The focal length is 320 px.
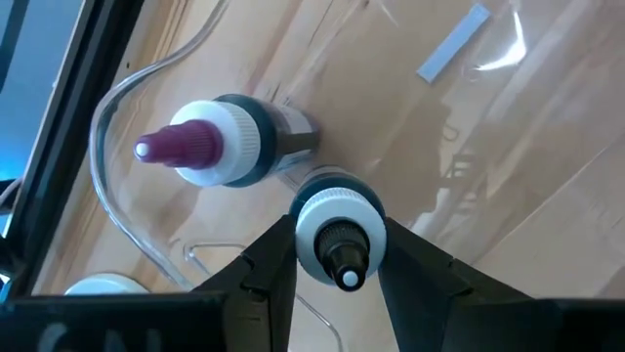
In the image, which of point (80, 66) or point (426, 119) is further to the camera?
point (80, 66)

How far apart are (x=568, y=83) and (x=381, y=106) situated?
0.297ft

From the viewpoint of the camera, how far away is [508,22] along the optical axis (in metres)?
0.156

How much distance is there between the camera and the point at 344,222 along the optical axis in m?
0.089

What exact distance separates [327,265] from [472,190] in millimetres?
123

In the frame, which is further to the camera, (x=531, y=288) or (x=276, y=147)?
(x=531, y=288)

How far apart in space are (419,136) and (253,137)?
0.108m

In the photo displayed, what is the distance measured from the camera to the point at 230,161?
3.65 inches

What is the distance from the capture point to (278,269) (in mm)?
68

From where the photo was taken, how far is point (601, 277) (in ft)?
0.529

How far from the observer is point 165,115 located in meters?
0.211

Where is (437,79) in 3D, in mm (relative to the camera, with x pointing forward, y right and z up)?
(168, 66, 53)

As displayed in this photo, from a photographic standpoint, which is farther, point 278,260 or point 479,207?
point 479,207

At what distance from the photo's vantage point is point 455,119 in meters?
0.168

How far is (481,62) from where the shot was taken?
16.1 cm

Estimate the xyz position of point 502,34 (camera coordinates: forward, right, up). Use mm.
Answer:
(158, 94, 72)

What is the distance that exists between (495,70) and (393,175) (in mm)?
74
